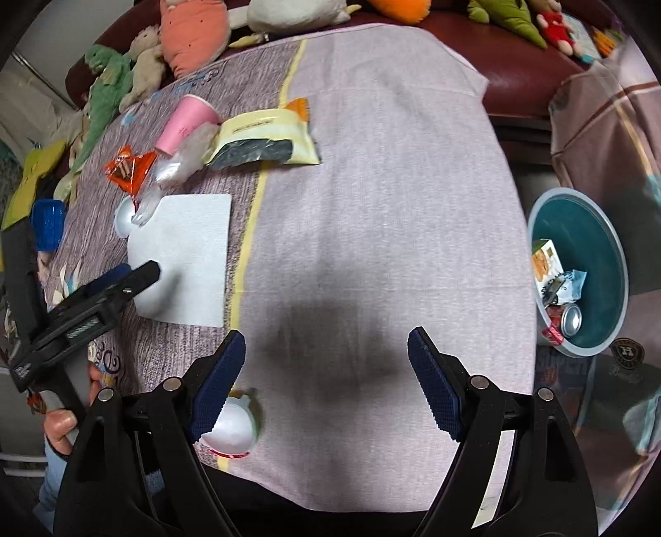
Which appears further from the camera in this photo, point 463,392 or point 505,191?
point 505,191

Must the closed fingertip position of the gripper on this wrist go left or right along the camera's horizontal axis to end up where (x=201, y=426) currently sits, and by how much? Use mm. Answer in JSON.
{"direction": "left", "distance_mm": 42}

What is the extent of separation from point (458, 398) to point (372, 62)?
1.328ft

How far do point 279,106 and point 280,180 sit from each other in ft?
0.425

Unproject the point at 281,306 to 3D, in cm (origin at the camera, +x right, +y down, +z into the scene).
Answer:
(-3.8, 3.3, 20.5)

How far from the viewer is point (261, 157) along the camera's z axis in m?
0.221

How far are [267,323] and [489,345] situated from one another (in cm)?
18.2

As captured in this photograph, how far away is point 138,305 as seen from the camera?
0.749 ft

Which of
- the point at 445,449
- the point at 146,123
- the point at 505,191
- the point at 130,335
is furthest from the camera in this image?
the point at 146,123

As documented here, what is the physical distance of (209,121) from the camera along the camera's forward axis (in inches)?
10.72

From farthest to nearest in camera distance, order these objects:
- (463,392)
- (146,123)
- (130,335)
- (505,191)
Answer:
(146,123)
(130,335)
(505,191)
(463,392)

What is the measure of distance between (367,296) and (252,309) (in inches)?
3.83

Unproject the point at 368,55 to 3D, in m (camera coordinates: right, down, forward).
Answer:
(0.064, -0.323, 0.287)

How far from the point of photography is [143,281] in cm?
15.9

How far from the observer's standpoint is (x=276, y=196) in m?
0.241

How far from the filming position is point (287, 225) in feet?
0.738

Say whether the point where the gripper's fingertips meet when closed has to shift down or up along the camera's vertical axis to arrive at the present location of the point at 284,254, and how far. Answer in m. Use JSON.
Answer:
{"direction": "up", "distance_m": 0.047}

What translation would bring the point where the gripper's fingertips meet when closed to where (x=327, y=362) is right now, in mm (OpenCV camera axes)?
(-1, 37, 56)

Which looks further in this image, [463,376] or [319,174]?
[319,174]

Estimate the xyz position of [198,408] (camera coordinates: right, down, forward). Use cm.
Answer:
(-4.1, 4.6, 6.5)

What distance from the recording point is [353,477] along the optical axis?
0.152 meters

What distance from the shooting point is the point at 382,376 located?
174 millimetres

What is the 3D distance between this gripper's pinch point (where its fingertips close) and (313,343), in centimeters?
6.7

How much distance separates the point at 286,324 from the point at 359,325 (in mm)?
58

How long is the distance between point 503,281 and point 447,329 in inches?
2.53

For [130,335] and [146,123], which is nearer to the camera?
[130,335]

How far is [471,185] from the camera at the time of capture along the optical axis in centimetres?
20.1
